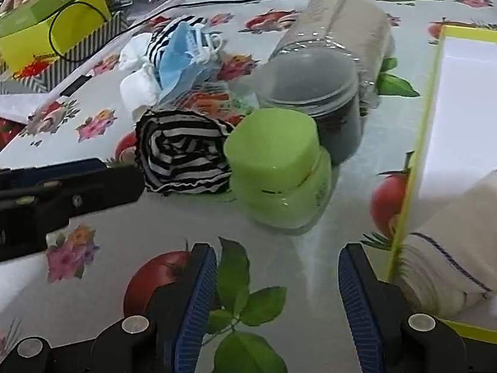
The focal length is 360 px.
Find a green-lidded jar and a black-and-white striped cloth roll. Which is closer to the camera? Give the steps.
Green-lidded jar: pixel (277, 174), depth ≈ 18.1 cm
Black-and-white striped cloth roll: pixel (182, 150), depth ≈ 25.4 cm
Compare the depths: 18.1 < 25.4
Closer to the camera: green-lidded jar
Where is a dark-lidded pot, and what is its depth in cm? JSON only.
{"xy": [312, 97], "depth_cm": 21.5}
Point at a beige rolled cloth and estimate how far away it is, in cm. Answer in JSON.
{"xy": [472, 239], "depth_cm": 13.7}
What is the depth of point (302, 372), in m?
0.156
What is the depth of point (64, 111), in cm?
42.7
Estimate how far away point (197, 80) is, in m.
0.285
